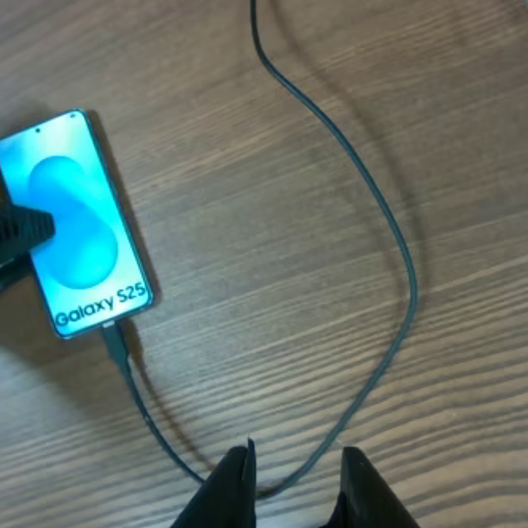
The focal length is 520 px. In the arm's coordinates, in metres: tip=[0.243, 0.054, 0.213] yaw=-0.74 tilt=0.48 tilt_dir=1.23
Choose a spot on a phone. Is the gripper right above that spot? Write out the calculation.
Phone: pixel (89, 272)
Going straight down, the gripper lands at: (370, 345)
Error right in the picture: about -0.186 m
Error up in the picture: about 0.044 m
Picture right, in the arm's axes = (cos(yaw), sin(yaw)) = (cos(-0.74), sin(-0.74)) = (0.738, -0.674)
Picture up, in the arm's axes = (-sin(yaw), cos(yaw)) = (0.674, 0.738)
Move = error right * picture right + error up * picture up = -0.186 * (0.738, -0.674) + 0.044 * (0.674, 0.738) = (-0.108, 0.158) m
Target = tip + move = (0.243, 0.054) + (-0.108, 0.158) = (0.135, 0.212) m
Length of the move = sqrt((-0.108)^2 + 0.158^2) = 0.191 m
Lined up (within 0.02 m)? 0.191 >= 0.02, so no
